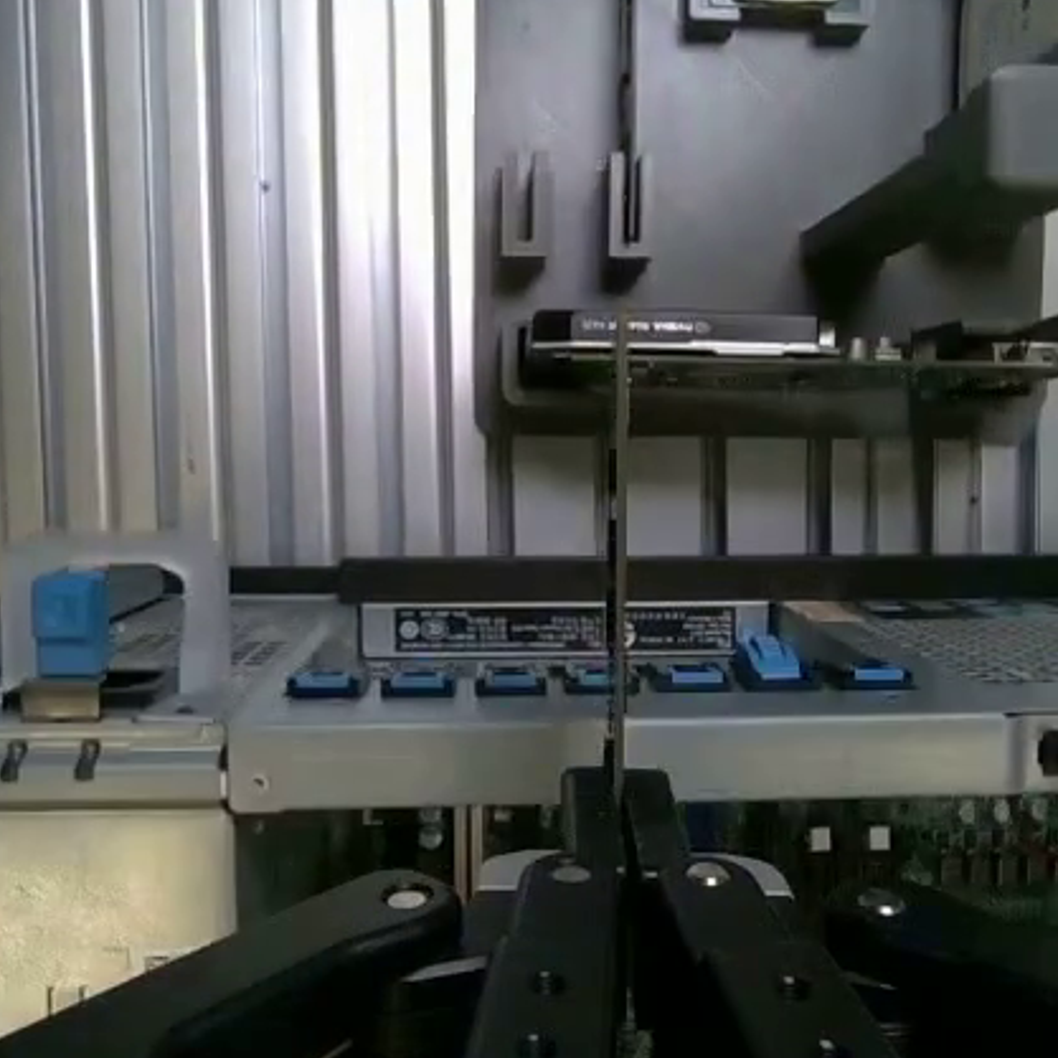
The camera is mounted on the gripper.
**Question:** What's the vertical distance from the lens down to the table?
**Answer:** approx. 363 mm

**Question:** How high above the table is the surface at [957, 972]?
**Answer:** approx. 276 mm

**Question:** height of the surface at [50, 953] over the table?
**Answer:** approx. 166 mm

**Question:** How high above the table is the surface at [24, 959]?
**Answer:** approx. 166 mm

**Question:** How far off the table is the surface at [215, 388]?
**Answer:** approx. 0 mm

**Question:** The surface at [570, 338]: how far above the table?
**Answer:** approx. 75 mm

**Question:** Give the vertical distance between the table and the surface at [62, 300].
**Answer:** approx. 0 mm

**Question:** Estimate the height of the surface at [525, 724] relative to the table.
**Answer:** approx. 170 mm

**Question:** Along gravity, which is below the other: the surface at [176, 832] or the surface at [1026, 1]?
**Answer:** the surface at [1026, 1]

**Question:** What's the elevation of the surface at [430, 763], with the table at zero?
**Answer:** approx. 170 mm

